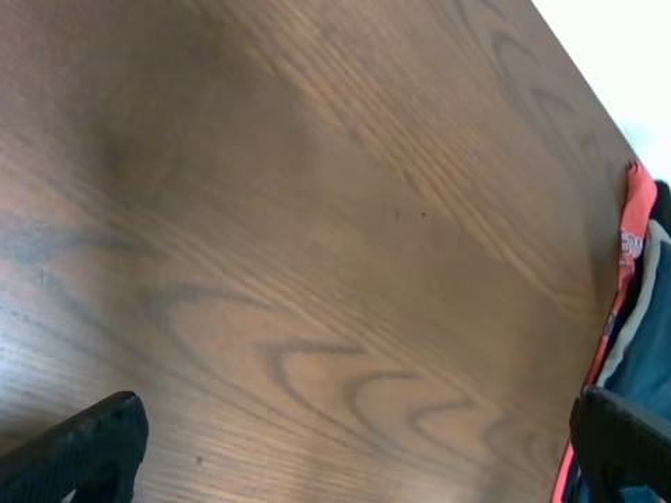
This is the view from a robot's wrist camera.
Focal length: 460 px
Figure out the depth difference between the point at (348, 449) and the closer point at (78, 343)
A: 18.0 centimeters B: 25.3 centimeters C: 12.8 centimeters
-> C
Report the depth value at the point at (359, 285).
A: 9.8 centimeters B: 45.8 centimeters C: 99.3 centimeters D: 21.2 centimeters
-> B
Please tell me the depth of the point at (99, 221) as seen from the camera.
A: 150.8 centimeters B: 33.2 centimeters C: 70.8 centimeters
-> B
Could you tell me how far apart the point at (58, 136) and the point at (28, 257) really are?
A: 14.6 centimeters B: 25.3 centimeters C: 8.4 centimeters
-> C
